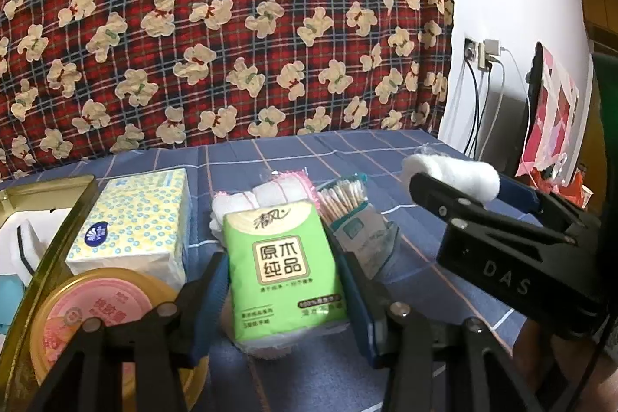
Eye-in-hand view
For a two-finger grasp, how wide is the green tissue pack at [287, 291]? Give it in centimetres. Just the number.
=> 4.6
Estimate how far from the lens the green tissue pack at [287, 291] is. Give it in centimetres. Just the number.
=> 10.2
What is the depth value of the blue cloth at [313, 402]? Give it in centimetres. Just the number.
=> 11.7
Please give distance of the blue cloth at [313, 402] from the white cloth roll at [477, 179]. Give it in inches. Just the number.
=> 6.8
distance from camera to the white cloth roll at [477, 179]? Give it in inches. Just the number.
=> 5.6
